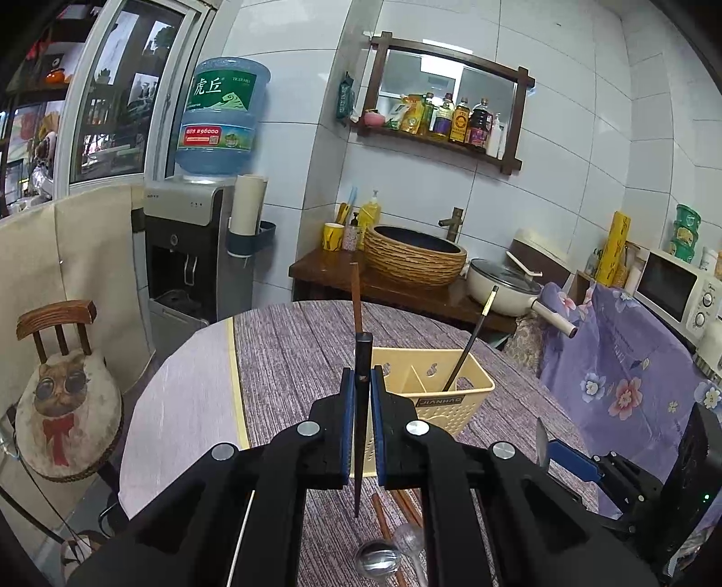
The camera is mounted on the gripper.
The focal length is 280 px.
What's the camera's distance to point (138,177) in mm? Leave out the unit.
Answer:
635
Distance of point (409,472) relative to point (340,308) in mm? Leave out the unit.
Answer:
617
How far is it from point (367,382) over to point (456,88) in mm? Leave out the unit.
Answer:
1351
